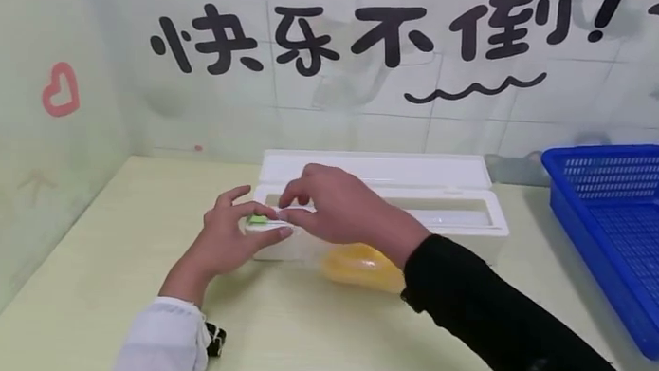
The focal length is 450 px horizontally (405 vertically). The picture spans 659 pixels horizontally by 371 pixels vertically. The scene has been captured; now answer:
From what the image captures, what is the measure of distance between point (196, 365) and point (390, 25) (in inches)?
19.09

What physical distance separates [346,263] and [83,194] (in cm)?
41.7

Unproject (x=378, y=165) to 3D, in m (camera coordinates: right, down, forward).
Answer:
(0.072, -0.032, 0.663)

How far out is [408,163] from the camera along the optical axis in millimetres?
672

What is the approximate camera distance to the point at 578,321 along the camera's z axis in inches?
22.38

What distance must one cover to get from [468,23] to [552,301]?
41.8cm

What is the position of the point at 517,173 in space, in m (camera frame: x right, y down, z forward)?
(0.317, -0.021, 0.746)

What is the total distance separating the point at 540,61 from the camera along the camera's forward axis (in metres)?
0.60

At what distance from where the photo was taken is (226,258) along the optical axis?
52.3 centimetres

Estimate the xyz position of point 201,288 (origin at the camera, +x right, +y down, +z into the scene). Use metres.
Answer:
(-0.135, 0.119, 0.507)

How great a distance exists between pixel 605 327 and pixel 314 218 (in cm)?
39.4

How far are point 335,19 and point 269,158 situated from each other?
0.792ft

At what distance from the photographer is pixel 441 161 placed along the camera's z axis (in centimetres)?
68.1

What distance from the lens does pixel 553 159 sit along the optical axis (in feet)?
2.14

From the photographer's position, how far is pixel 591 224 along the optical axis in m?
0.69

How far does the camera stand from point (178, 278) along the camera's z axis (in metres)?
0.51

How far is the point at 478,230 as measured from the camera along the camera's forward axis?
60.0 cm

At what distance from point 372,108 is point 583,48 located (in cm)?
30.8
